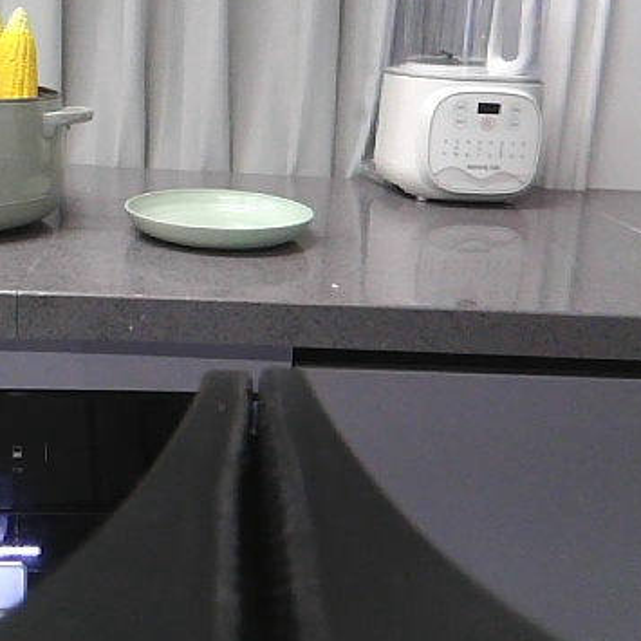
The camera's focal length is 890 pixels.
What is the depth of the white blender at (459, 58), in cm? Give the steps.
Actual span ≈ 19.2 cm
Opposite edges: (389, 55), (539, 63)
Apparent span = √((539 - 389)² + (63 - 55)²) = 150 px
Distance = focal length · actual span / apparent span = 890 · 19.2 / 150 = 113.9 cm
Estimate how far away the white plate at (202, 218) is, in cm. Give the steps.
Actual span ≈ 17.7 cm
Opposite edges: (132, 218), (311, 218)
Apparent span = 311 - 132 = 179 px
Distance = focal length · actual span / apparent span = 890 · 17.7 / 179 = 88.0 cm
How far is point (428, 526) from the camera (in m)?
0.74
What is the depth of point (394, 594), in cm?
6.8
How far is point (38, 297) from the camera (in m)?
0.69
